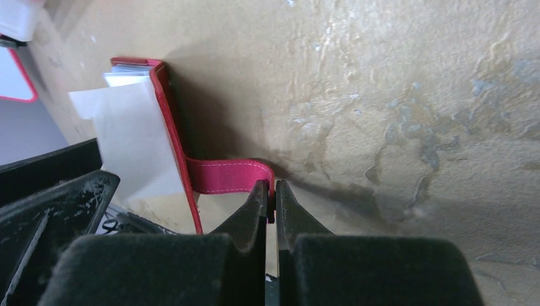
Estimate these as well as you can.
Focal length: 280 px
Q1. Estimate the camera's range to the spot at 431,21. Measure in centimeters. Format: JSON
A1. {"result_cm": 7.8}

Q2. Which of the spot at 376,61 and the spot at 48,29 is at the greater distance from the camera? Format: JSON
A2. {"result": "spot at 48,29"}

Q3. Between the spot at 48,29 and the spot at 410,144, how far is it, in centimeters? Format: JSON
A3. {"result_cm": 40.6}

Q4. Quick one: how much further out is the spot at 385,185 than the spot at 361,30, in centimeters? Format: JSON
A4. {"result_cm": 2.3}

